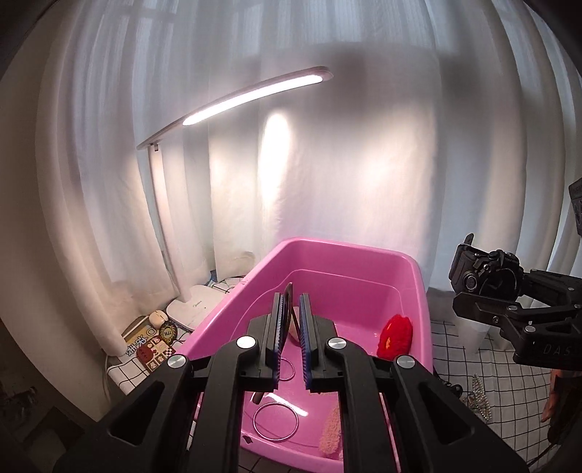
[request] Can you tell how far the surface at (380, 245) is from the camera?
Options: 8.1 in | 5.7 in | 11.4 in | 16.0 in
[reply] 16.0 in
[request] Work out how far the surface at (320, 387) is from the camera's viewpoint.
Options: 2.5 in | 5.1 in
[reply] 2.5 in
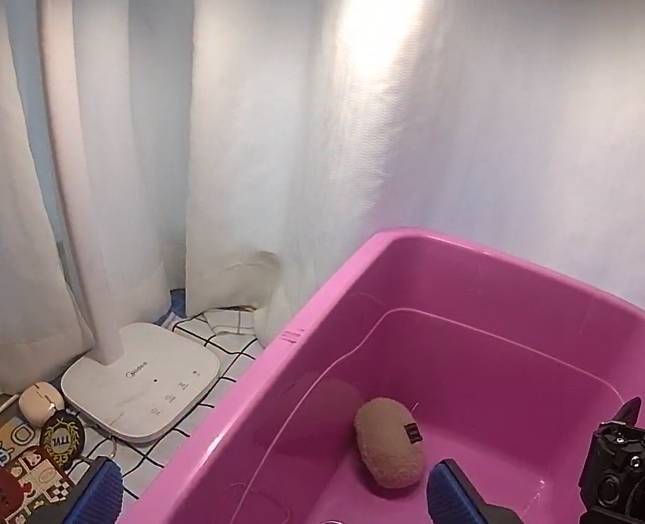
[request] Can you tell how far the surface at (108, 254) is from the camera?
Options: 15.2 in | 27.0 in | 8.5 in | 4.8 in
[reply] 15.2 in
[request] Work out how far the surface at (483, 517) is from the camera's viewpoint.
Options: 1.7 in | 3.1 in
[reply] 3.1 in
